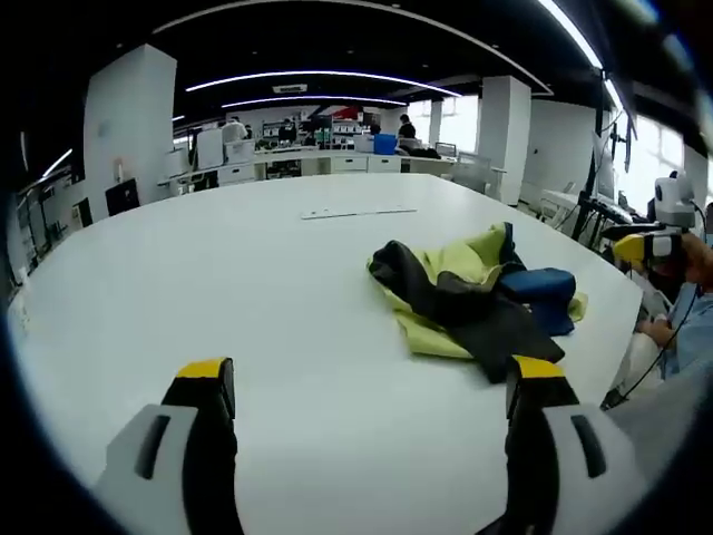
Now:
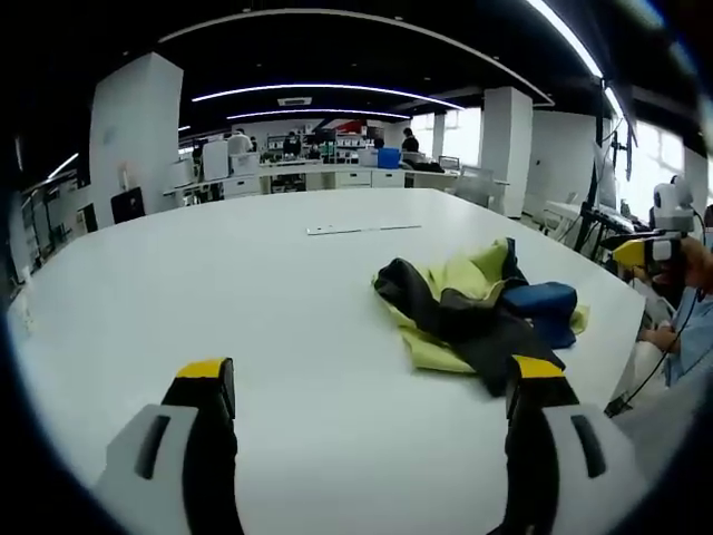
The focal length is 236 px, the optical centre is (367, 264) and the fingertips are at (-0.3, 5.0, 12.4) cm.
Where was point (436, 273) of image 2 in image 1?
[432, 256]
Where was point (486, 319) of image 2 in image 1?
[483, 303]
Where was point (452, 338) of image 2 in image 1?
[449, 322]
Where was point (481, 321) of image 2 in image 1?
[479, 305]
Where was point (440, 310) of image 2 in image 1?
[436, 293]
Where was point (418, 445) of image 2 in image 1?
[415, 435]
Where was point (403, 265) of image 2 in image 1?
[399, 248]
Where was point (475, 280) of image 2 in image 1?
[472, 264]
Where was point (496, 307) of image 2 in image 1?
[493, 291]
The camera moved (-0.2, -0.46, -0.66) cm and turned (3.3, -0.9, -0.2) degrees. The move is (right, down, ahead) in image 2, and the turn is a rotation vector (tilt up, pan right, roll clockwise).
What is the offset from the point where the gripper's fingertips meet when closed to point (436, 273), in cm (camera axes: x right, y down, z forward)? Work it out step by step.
In image 1: (432, 256)
Lens distortion: small
Without the rotation = (432, 256) rotated by (-3.3, 0.9, 0.2) degrees = (436, 270)
Disparity in y = 270 − 273 = -3 px, too small to triangulate
Depth by eye ≈ 34.1 cm
Right of the camera ≈ 10.2 cm
Down from the camera ≈ 1.4 cm
From the fingertips = (right, down, depth) − fingertips = (10.2, 1.4, 34.1) − (-0.3, 5.0, 12.4) = (10.5, -3.6, 21.7) cm
Between the fingers? no
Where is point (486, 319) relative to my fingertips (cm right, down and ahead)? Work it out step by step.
In image 1: (483, 303)
Lens distortion: too large to triangulate
Depth by eye ≈ 23.5 cm
Right of the camera ≈ 13.3 cm
Down from the camera ≈ 6.2 cm
From the fingertips = (right, down, depth) − fingertips = (13.3, 6.2, 23.5) − (-0.3, 5.0, 12.4) = (13.6, 1.2, 11.1) cm
Between the fingers? no
